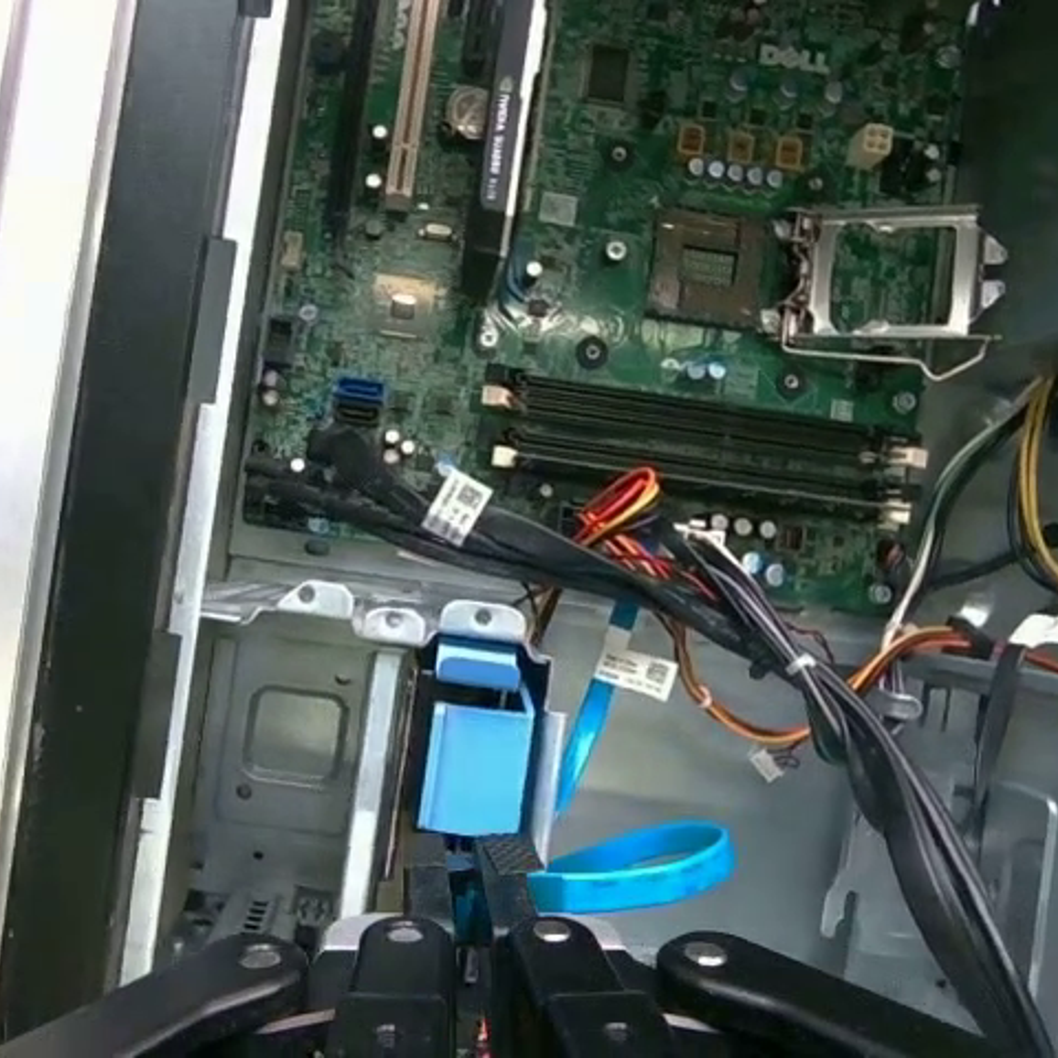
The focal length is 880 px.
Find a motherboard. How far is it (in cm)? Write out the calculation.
Pixel: (541, 265)
Edges: (283, 216), (944, 316)
Size in the image = sqrt((944 - 283)^2 + (316 - 216)^2) = 669 px
Actual size ≈ 24.1 cm
Distance = focal length * actual size / size in the image = 880 * 24.1 / 669 = 31.7 cm
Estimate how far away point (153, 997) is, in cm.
9.6
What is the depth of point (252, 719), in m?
0.331
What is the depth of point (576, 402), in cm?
31.4
